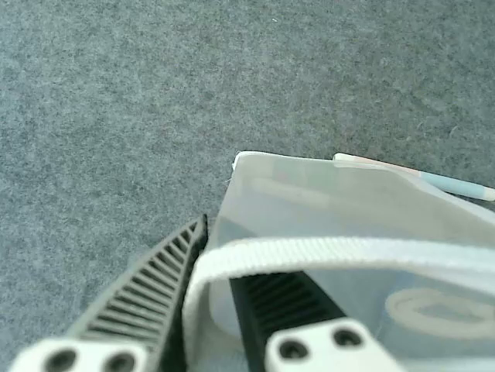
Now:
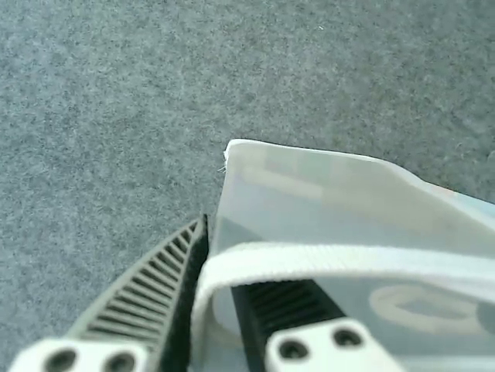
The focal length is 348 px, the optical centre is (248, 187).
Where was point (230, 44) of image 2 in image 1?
[185, 44]
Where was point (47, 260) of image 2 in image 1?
[16, 278]
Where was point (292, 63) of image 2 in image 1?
[249, 58]
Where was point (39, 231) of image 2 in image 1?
[6, 249]
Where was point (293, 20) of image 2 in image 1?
[246, 15]
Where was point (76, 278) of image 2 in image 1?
[47, 293]
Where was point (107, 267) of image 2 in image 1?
[77, 279]
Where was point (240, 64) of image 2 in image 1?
[196, 63]
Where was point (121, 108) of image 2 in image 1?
[79, 117]
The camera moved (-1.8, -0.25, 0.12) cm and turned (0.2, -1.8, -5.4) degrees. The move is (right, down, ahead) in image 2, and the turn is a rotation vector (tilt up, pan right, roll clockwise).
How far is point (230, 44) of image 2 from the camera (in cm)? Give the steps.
Same point in image 1: (185, 44)
Lens distortion: small
Without the rotation = (185, 44) rotated by (-0.2, 1.8, 5.4) degrees = (210, 41)
Parallax in x = 210 − 230 = -20 px
Pixels from centre = 210 − 248 = -38 px
Depth = (focal length × move right − pixels from centre × move ahead) ÷ parallax = (348 × (-1.8) − (-38) × 0.12) ÷ (-20) = (-626.4 − (-4.56)) ÷ (-20) = -621.84 ÷ (-20) = 31.1 cm
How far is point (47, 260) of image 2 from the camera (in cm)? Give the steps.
Same point in image 1: (16, 278)
Lens distortion: small
Without the rotation = (16, 278) rotated by (-0.2, 1.8, 5.4) degrees = (24, 256)
Parallax in x = 24 − 47 = -23 px
Pixels from centre = 24 − 248 = -224 px
Depth = (focal length × move right − pixels from centre × move ahead) ÷ parallax = (348 × (-1.8) − (-224) × 0.12) ÷ (-23) = (-626.4 − (-26.88)) ÷ (-23) = -599.52 ÷ (-23) = 26.1 cm
